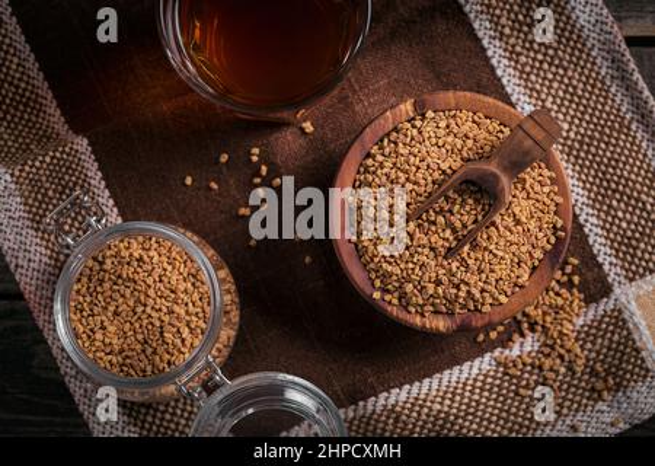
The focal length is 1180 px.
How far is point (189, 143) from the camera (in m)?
0.528
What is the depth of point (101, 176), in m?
0.525
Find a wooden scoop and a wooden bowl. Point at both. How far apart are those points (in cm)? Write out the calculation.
Wooden scoop: at (501, 169), depth ~ 48.6 cm
Wooden bowl: at (354, 258), depth ~ 50.0 cm
Gap across the image ~ 7.0 cm
Depth gap = 50.0 - 48.6 = 1.4 cm
Straight-line distance = sqrt(gap across the image**2 + depth gap**2) = sqrt(7.0**2 + 1.4**2) = 7.1 cm
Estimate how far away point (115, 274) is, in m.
0.494
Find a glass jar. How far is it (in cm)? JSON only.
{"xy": [211, 350], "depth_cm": 50.7}
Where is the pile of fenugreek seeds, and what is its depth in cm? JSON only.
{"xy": [454, 217], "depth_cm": 49.6}
